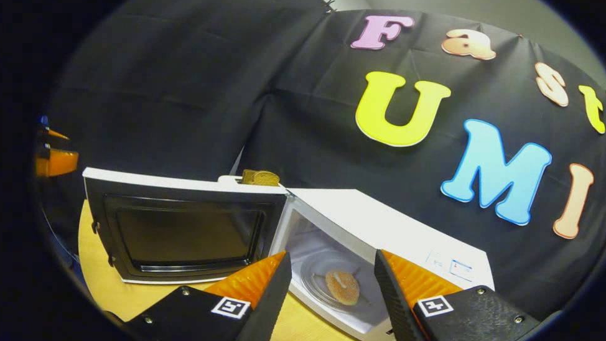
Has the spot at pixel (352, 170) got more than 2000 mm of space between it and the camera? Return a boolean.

False

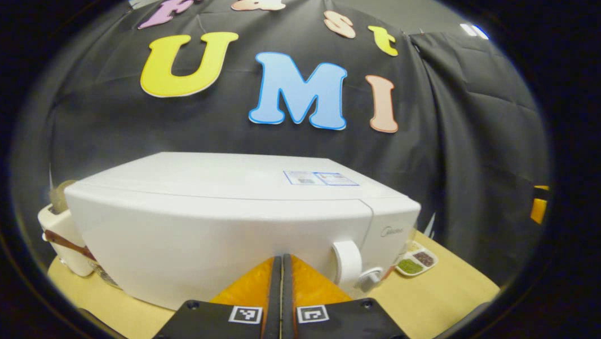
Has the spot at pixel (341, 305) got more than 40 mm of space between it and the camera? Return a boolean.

True

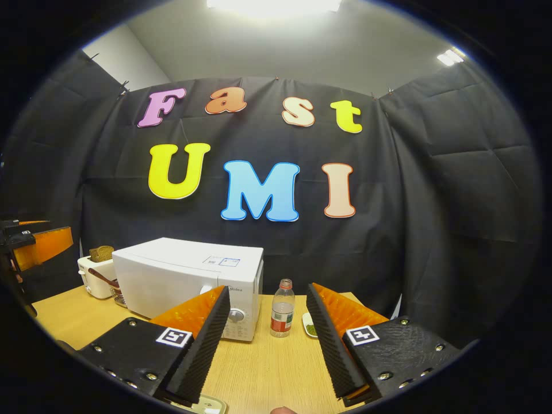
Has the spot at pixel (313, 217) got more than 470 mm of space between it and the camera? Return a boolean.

True

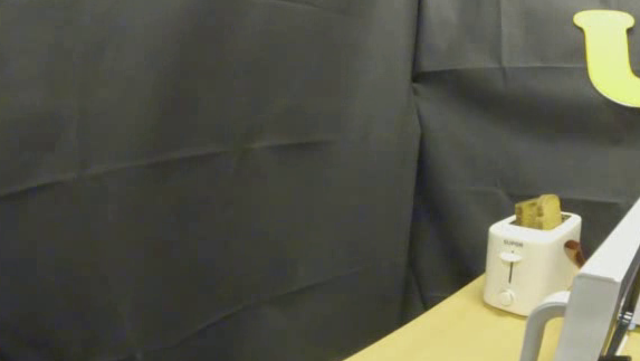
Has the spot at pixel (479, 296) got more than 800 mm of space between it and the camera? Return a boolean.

False

